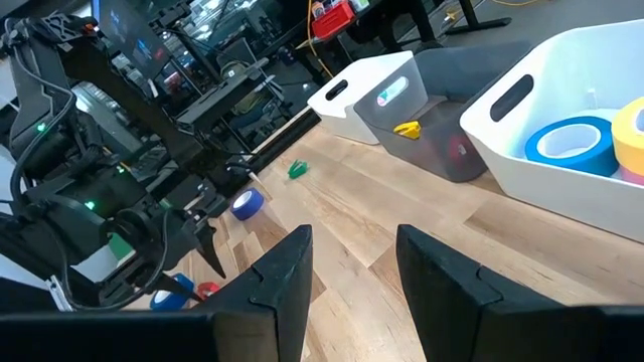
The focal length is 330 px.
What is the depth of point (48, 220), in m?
0.28
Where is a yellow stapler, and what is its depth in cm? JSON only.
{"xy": [408, 127], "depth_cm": 45.4}
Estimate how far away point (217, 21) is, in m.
3.40
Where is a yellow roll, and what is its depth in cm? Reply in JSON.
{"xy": [627, 129], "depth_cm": 20.2}
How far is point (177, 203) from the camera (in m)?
1.07
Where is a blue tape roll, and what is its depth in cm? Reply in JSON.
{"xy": [247, 205], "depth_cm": 57.4}
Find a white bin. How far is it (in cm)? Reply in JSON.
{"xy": [585, 69], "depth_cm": 28.1}
